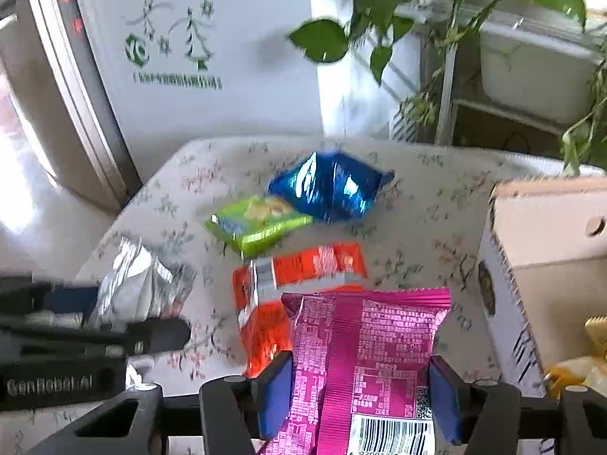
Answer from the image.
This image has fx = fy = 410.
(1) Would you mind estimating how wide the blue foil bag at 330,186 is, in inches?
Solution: approx. 2.9 in
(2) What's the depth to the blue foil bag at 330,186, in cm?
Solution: approx. 31.7 cm
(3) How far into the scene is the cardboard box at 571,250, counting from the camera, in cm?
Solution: approx. 28.8 cm
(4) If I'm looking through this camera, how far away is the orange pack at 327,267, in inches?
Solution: approx. 11.0 in
